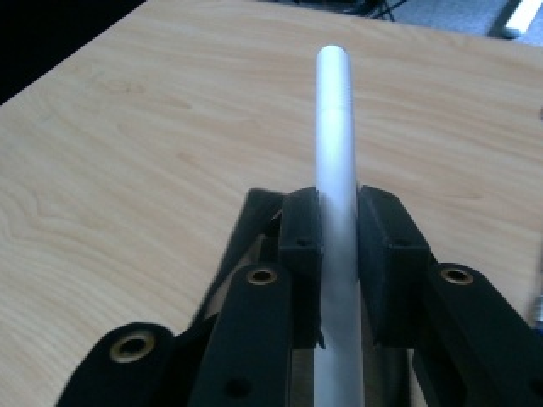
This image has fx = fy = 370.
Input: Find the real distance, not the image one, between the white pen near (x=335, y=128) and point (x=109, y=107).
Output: about 352 millimetres
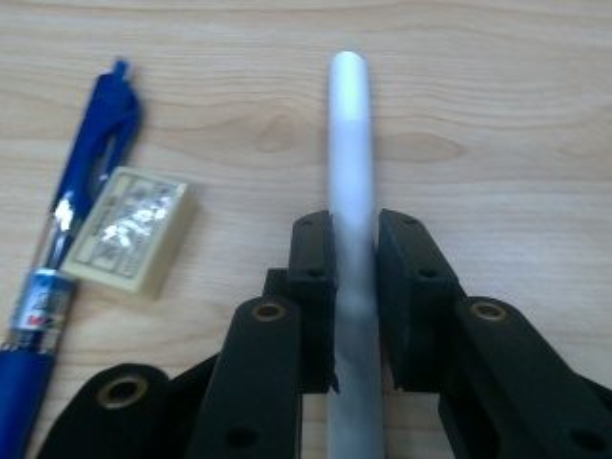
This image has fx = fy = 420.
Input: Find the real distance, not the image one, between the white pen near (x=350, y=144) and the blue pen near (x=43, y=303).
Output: about 88 millimetres
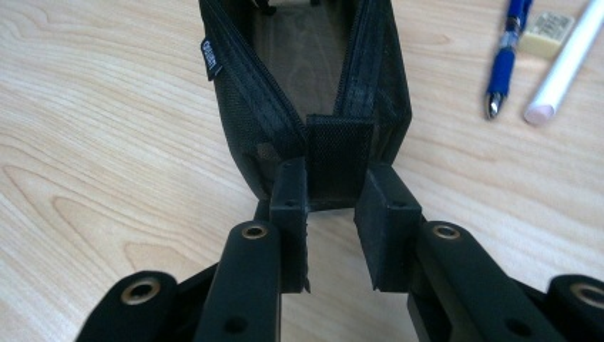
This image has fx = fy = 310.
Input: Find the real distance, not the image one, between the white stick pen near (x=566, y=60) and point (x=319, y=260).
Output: about 195 millimetres
